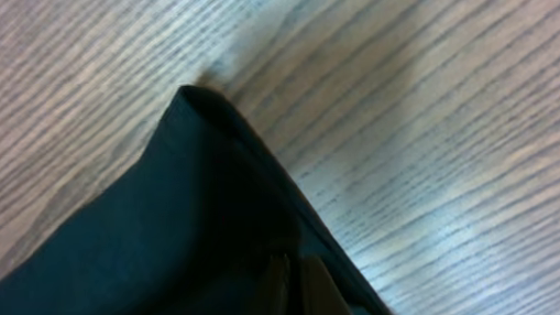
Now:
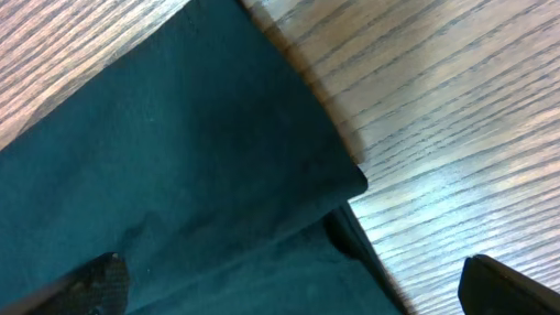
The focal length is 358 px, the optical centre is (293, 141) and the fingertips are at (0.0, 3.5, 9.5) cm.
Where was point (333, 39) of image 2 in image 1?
[318, 107]
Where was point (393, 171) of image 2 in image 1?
[389, 219]
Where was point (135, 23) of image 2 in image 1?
[139, 112]
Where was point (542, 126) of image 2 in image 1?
[521, 161]
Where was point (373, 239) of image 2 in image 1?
[379, 287]
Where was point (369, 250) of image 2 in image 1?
[374, 298]
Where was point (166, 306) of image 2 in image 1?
out of view
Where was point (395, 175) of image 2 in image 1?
[392, 223]
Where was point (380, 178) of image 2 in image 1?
[378, 228]
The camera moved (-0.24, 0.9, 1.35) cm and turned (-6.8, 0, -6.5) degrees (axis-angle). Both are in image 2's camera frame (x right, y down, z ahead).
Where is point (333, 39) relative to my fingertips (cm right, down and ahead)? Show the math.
In image 1: (318, 107)
Lens distortion: small
Without the rotation = (318, 107) rotated by (6.8, 0, 6.5) degrees = (325, 67)
Shift in y = 67 − 39 = 28 px
Pixels from centre = 67 − 141 = -74 px
Depth = (focal length × move down − pixels from centre × move ahead) ÷ shift = (358 × 0.9 − (-74) × 1.35) ÷ 28 = (322.2 − (-99.9)) ÷ 28 = 422.1 ÷ 28 = 15.1 cm
Right of the camera = (x − centre x) × depth ÷ focal length = (333 − 293) × 15.1 ÷ 358 = 1.7 cm
Down from the camera = (y − centre y) × depth ÷ focal length = (39 − 141) × 15.1 ÷ 358 = -4.3 cm
Offset = (right, down, depth) − fingertips = (1.7, -4.3, 15.1) − (0.0, 3.5, 9.5) = (1.7, -7.8, 5.6) cm
Is that point where the fingertips would close? no
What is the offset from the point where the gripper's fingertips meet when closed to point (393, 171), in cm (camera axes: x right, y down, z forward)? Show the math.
In image 1: (389, 219)
Lens distortion: small
Without the rotation = (389, 219) rotated by (6.8, 0, 6.5) degrees = (380, 186)
Shift in y = 186 − 171 = 15 px
Pixels from centre = 186 − 141 = 45 px
Depth = (focal length × move down − pixels from centre × move ahead) ÷ shift = (358 × 0.9 − 45 × 1.35) ÷ 15 = (322.2 − 60.75) ÷ 15 = 261.45 ÷ 15 = 17.4 cm
Right of the camera = (x − centre x) × depth ÷ focal length = (393 − 293) × 17.4 ÷ 358 = 4.9 cm
Down from the camera = (y − centre y) × depth ÷ focal length = (171 − 141) × 17.4 ÷ 358 = 1.5 cm
Offset = (right, down, depth) − fingertips = (4.9, 1.5, 17.4) − (0.0, 3.5, 9.5) = (4.9, -2.0, 7.9) cm
Is that point where the fingertips would close? no
